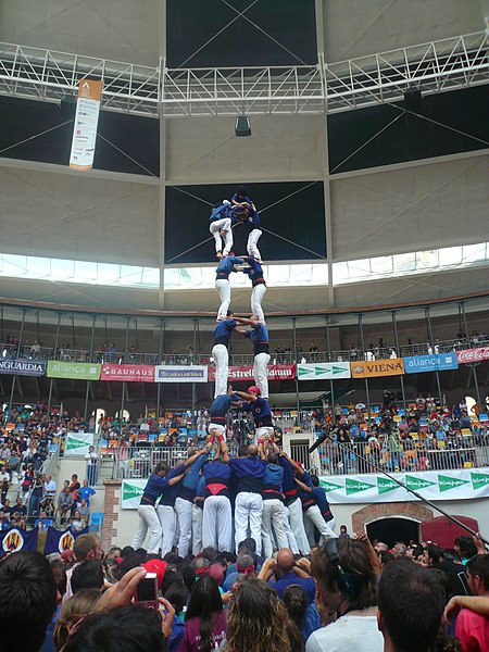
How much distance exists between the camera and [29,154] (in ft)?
98.8

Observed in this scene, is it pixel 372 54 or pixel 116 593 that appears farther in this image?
pixel 372 54

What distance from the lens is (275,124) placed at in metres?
31.2

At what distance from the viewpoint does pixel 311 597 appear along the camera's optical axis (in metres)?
4.59

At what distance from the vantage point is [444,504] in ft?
66.5

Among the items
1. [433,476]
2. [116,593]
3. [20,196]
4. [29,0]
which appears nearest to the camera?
[116,593]

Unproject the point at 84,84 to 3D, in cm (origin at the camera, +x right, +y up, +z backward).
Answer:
(-597, 900, -2358)

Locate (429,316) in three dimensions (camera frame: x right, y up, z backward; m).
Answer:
(9.62, 0.48, -32.88)

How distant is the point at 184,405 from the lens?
1366 inches

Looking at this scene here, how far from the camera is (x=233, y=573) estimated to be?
612 centimetres

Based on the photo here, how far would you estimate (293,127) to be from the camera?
103 feet

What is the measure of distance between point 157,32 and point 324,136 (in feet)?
30.6

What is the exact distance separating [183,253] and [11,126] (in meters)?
10.1

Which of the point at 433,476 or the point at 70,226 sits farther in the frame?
the point at 70,226

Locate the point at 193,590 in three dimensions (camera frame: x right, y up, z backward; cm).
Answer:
(-32, -166, -397)

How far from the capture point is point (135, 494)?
19719 mm

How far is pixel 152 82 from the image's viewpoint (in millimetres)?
30391

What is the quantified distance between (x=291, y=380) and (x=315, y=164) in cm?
1141

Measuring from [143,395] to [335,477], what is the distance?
16.3 m

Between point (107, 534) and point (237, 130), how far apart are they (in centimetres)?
1528

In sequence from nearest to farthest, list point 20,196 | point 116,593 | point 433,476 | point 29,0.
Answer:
1. point 116,593
2. point 433,476
3. point 29,0
4. point 20,196

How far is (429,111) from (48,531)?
80.7 ft

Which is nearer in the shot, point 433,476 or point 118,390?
point 433,476
